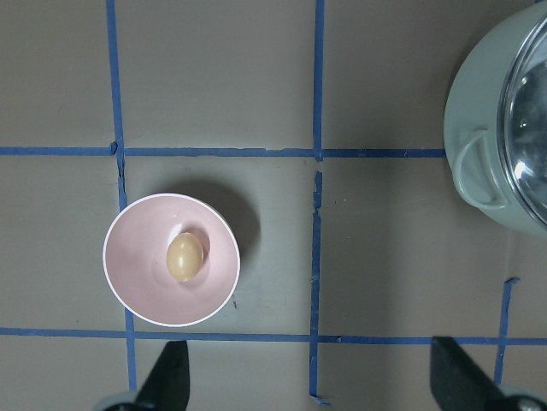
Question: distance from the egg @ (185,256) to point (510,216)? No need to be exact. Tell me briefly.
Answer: Between the egg @ (185,256) and point (510,216), the distance is 34cm.

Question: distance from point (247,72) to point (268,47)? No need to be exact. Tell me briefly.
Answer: Between point (247,72) and point (268,47), the distance is 4cm.

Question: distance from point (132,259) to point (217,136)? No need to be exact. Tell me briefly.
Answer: Between point (132,259) and point (217,136), the distance is 18cm.

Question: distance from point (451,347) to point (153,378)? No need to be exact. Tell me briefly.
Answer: Between point (451,347) and point (153,378), the distance is 10cm.

